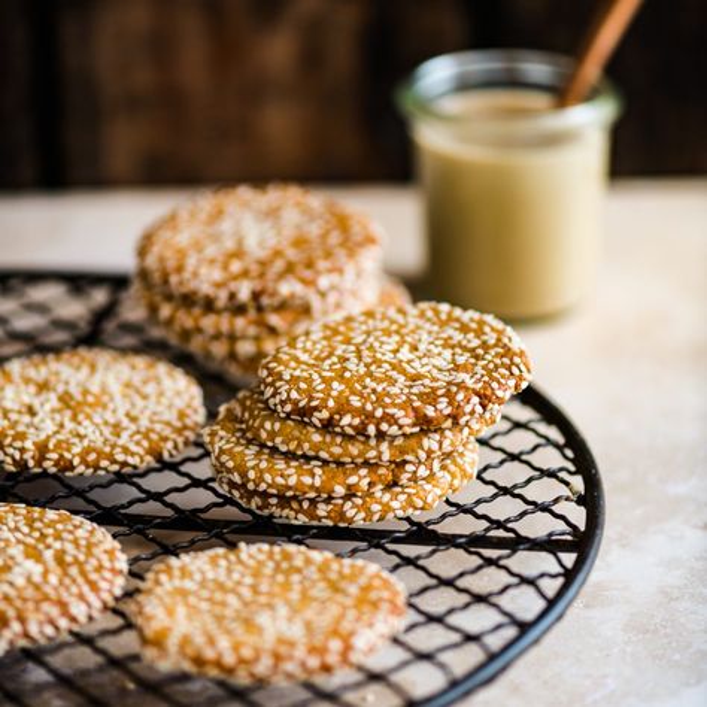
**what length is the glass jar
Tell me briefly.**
I'd guess 8.3 cm.

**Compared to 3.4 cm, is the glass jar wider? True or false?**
true

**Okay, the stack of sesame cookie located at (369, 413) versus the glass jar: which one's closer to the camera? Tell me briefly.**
That would be the stack of sesame cookie.

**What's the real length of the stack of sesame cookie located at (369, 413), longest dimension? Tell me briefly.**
close to 8.0 cm

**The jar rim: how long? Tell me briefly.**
It's about 7.1 cm long.

